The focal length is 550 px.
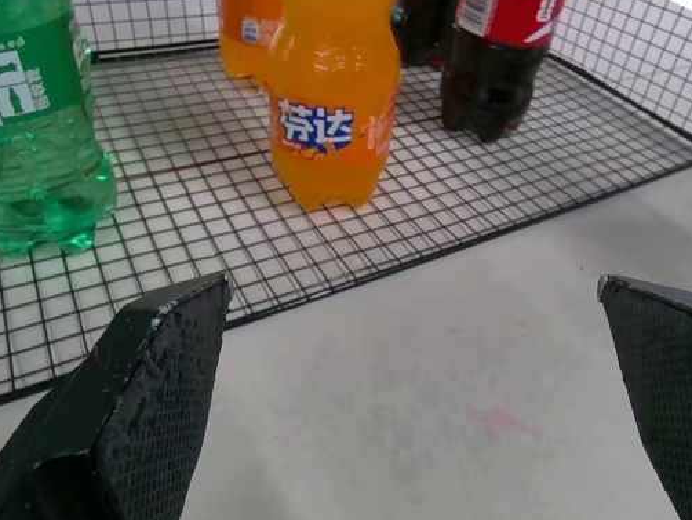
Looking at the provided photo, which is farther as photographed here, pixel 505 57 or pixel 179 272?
pixel 505 57

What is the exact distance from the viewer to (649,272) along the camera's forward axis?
26.8cm

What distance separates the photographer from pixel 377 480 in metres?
0.181

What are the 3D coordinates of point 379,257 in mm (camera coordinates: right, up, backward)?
(17, 2, -262)

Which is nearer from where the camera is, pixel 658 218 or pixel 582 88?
pixel 658 218

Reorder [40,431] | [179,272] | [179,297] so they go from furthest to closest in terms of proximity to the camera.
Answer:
[179,272]
[179,297]
[40,431]

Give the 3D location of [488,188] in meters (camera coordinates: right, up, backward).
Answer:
(0.083, 0.042, -0.313)

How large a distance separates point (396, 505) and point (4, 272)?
0.614 feet

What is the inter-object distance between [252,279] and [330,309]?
0.125 ft

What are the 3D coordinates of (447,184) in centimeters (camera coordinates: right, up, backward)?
(5.9, 4.4, -31.3)

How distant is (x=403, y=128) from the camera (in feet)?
1.163

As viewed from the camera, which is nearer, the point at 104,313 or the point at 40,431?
the point at 40,431

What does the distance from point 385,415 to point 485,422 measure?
0.037m

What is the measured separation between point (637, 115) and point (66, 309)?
1.309ft

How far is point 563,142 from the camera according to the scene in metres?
0.360

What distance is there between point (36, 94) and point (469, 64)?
0.746 feet

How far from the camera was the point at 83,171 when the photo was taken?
231 mm

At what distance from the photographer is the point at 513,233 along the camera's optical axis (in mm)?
283

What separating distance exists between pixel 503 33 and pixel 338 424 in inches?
9.06

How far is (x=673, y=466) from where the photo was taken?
0.078 m

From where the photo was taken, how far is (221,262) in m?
0.253

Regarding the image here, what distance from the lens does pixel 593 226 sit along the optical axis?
29.2cm

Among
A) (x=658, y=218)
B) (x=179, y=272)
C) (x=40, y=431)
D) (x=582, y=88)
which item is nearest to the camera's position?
(x=40, y=431)
